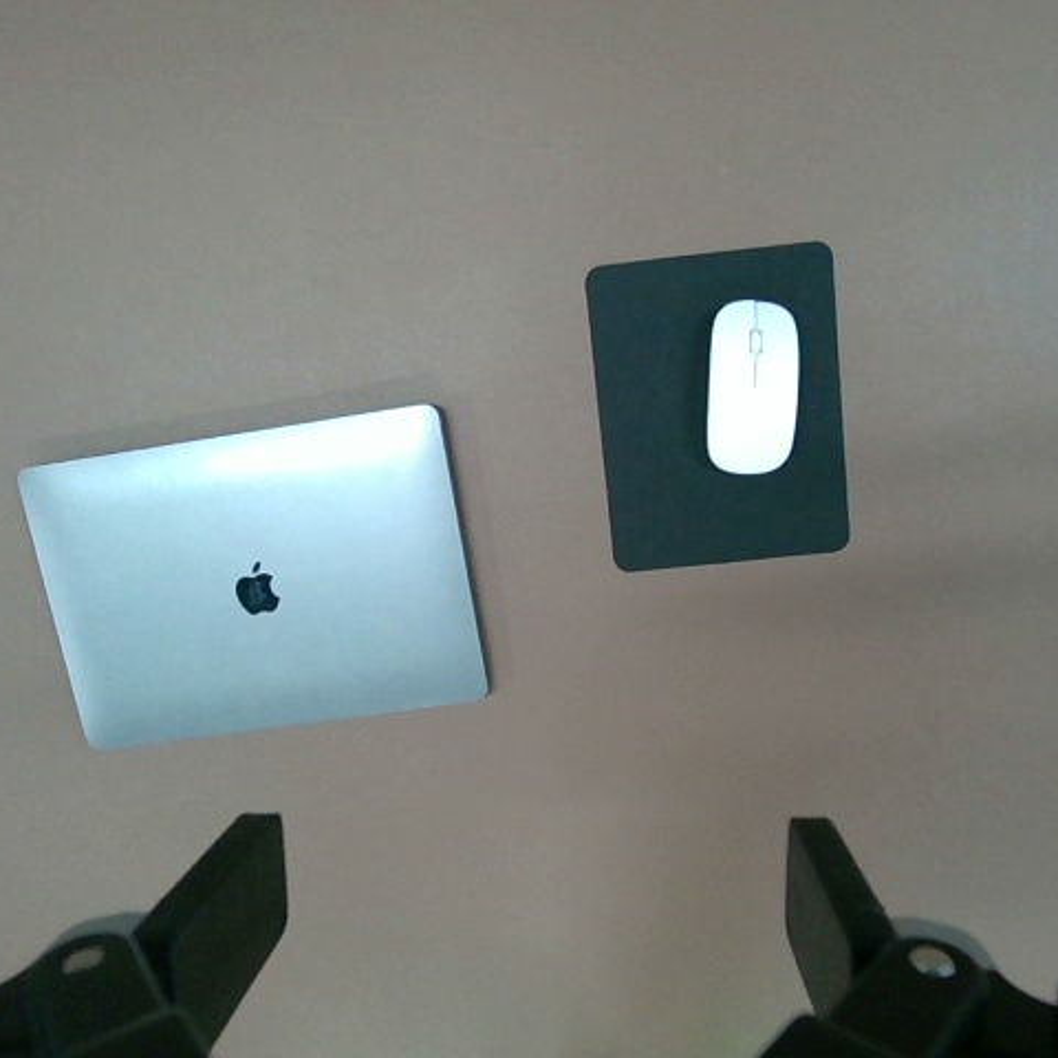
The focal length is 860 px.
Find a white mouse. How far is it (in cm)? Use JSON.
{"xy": [750, 430], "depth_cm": 56.0}
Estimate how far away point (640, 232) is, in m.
0.566
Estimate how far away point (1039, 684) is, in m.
0.610
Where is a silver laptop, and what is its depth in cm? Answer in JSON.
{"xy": [265, 578], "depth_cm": 60.2}
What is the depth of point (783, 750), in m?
0.623
